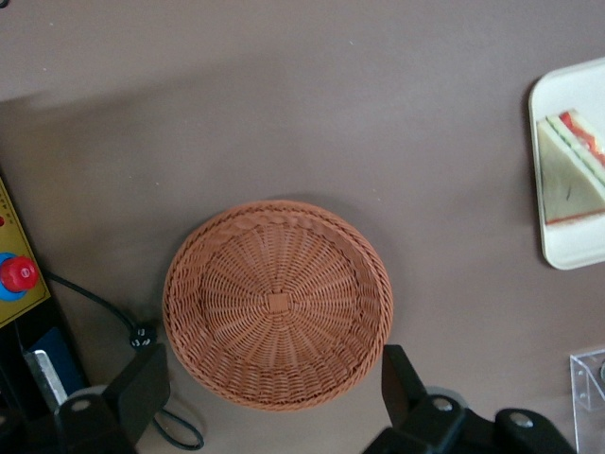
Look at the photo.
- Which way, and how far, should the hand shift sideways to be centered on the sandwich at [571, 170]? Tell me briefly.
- Measured sideways from the fingers, the position of the sandwich at [571, 170] is 33.1 centimeters right.
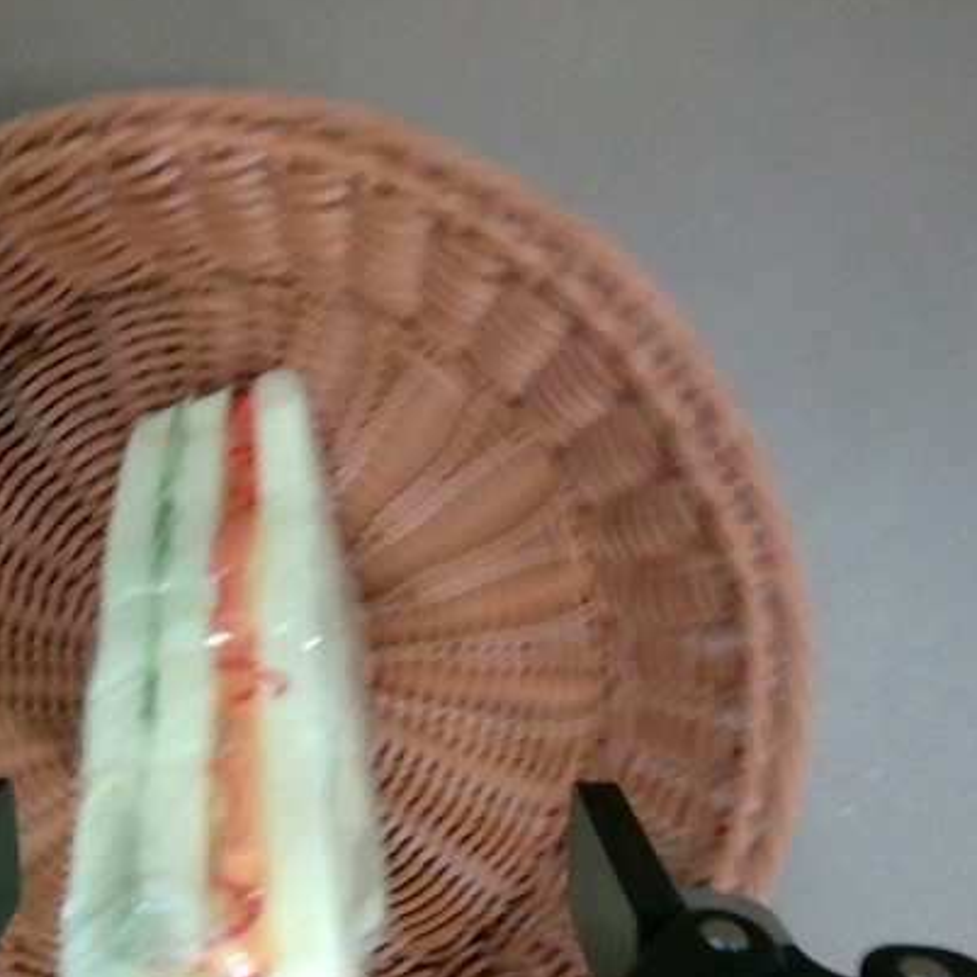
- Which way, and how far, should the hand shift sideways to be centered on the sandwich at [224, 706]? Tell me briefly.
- Measured sideways from the fingers, the position of the sandwich at [224, 706] is 1.7 centimeters left.
